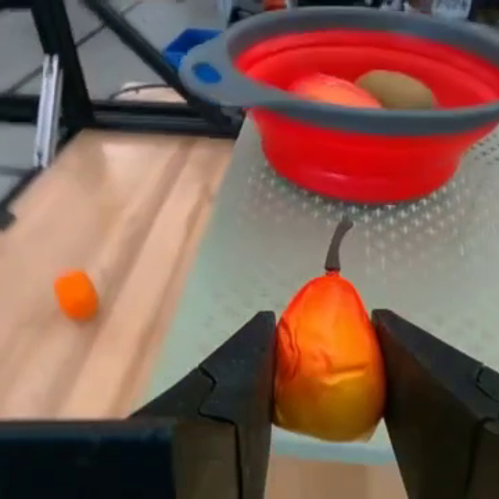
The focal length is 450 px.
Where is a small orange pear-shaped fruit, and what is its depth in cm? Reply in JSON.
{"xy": [329, 390], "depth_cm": 8.4}
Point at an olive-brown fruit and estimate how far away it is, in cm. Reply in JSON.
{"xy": [401, 92], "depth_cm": 31.3}
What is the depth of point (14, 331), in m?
0.395
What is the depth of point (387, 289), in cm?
23.3
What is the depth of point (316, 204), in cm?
28.6
